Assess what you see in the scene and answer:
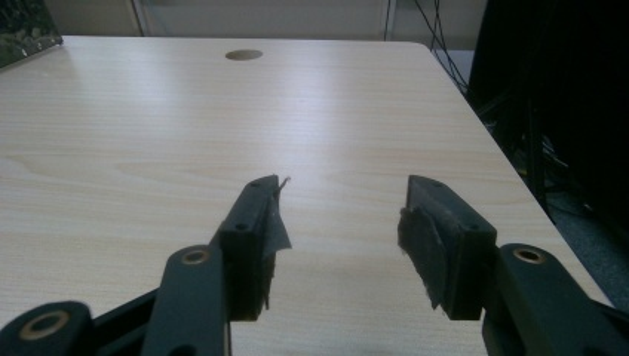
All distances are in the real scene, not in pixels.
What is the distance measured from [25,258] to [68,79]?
34.2cm

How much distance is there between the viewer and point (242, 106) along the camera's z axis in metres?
0.37

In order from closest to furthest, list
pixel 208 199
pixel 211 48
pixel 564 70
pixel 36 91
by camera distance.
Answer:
1. pixel 208 199
2. pixel 36 91
3. pixel 211 48
4. pixel 564 70

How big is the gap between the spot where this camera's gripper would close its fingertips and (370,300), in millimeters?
90

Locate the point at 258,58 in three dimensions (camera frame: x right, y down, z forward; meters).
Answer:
(-0.086, -0.187, 0.506)

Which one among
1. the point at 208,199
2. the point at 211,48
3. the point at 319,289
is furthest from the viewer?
the point at 211,48

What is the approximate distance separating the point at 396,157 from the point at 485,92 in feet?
4.11

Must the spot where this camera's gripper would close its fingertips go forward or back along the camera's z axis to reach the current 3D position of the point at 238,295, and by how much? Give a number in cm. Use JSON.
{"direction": "back", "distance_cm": 4.0}

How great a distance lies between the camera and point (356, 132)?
318mm

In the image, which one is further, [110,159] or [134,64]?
[134,64]

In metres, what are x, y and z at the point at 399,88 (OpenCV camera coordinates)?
(0.109, -0.114, 0.410)

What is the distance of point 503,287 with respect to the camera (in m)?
0.07

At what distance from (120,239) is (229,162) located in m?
0.10

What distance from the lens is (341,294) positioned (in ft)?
0.59

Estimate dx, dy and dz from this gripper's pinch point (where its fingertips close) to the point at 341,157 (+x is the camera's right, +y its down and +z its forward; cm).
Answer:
(1.6, -2.4, 17.2)

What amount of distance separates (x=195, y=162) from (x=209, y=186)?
0.127 ft

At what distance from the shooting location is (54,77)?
17.40 inches

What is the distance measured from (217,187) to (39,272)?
0.12m

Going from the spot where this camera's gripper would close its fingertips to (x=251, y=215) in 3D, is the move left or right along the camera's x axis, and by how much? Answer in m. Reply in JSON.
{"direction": "left", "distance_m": 0.023}

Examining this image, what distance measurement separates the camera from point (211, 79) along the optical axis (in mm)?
434

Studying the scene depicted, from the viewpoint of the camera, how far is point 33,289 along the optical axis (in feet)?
0.59

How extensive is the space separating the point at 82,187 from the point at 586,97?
1281 millimetres

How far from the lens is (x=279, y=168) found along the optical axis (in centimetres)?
27.5

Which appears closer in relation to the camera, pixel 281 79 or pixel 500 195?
pixel 500 195

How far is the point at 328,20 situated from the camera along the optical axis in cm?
155.9

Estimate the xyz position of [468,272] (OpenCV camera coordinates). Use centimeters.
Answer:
(3.6, 2.2, 7.5)

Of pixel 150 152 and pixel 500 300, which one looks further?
pixel 150 152
